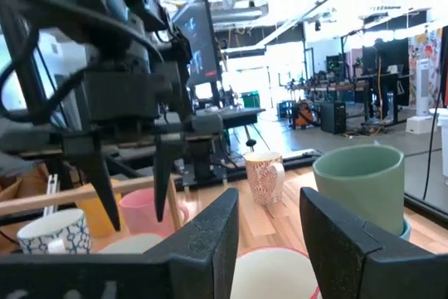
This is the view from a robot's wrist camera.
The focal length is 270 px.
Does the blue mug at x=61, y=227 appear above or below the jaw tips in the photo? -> In the photo, the blue mug at x=61, y=227 is below the jaw tips.
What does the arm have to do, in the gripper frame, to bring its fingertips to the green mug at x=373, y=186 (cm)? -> You'd move 10.4 cm to the right, 6.1 cm down and 12.3 cm forward.
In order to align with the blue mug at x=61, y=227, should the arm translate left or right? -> I'd say left.
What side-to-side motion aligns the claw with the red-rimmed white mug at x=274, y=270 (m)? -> Estimate: 0.012 m to the right.
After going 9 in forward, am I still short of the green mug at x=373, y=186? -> no
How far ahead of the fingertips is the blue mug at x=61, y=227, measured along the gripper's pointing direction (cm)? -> Looks like 21.4 cm.
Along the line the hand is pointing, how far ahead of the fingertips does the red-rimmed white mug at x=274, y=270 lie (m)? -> Close to 0.084 m.
